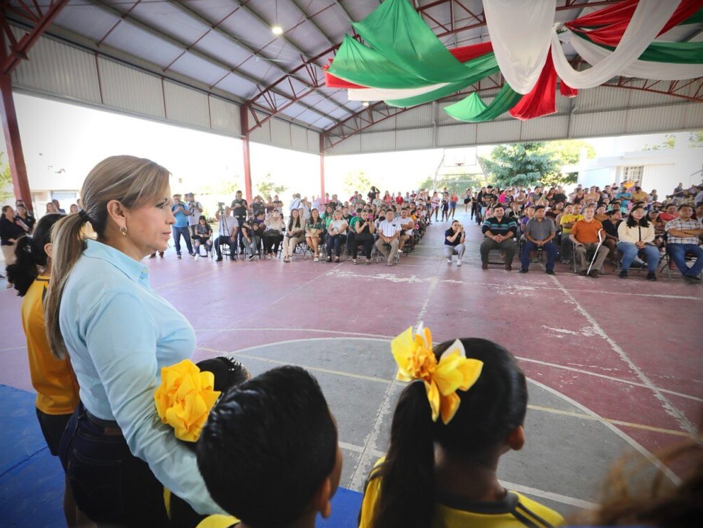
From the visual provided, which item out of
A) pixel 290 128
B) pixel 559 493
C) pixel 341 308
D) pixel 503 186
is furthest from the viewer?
pixel 503 186

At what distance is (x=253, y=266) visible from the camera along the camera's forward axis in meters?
7.21

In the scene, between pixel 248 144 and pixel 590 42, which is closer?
pixel 590 42

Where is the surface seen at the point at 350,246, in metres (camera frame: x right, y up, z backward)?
(-0.02, 0.40, -7.65)

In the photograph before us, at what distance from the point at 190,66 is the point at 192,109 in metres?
1.31

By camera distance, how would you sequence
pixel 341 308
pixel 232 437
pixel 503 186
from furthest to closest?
pixel 503 186 → pixel 341 308 → pixel 232 437

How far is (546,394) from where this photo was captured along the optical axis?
2484mm

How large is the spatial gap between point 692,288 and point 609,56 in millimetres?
3599

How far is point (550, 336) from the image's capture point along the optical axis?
349 cm

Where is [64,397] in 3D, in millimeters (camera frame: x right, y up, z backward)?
(-1149, -531, -1332)

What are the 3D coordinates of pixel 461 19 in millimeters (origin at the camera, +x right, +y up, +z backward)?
(3460, 7672, -10645)

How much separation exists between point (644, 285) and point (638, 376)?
11.2 ft

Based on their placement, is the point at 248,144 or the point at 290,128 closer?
the point at 248,144

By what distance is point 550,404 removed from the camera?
237cm

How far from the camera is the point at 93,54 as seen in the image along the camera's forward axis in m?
7.90

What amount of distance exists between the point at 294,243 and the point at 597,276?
611 cm

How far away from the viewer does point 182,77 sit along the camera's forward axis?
34.3 ft

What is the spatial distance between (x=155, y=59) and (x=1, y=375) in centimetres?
951

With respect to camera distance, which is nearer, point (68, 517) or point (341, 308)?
point (68, 517)

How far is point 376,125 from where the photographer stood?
1821 centimetres

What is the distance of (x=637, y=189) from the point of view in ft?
35.0

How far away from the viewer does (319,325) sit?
12.6 feet

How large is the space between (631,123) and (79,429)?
62.4 ft
